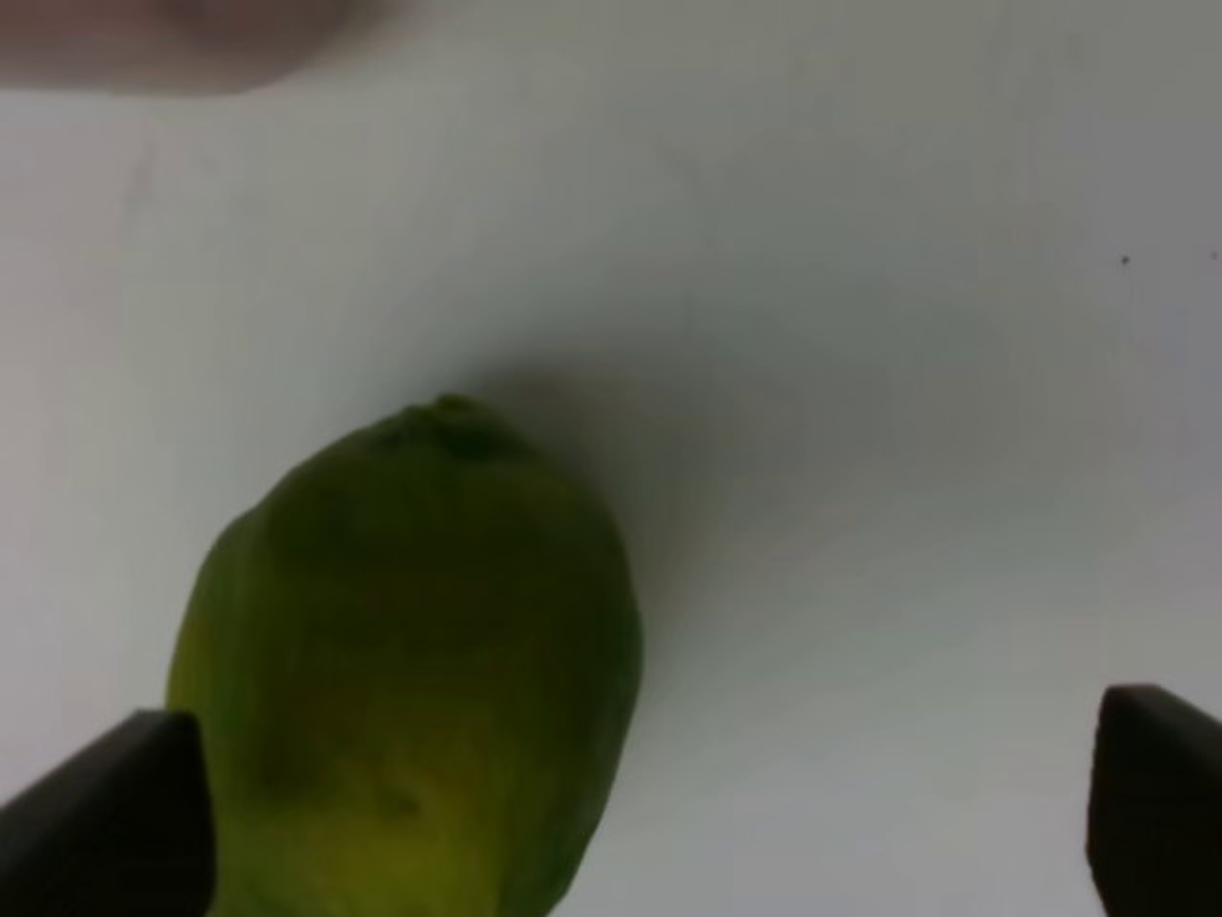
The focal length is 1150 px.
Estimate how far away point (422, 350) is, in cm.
18.5
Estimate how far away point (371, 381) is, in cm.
18.7
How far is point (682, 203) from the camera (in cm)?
17.6
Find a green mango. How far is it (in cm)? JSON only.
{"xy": [405, 669], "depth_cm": 12.8}
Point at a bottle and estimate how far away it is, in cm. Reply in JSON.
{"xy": [264, 33], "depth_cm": 17.5}
